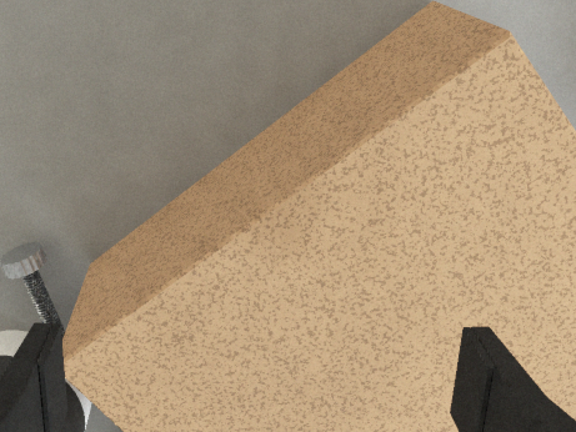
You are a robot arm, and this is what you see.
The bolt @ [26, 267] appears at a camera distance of 21.4 centimetres.
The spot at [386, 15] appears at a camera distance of 20.6 centimetres.
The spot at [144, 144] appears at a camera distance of 21.5 centimetres.
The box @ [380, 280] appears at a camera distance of 17.5 centimetres.
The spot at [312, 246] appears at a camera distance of 16.9 centimetres.
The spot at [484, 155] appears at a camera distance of 16.4 centimetres.
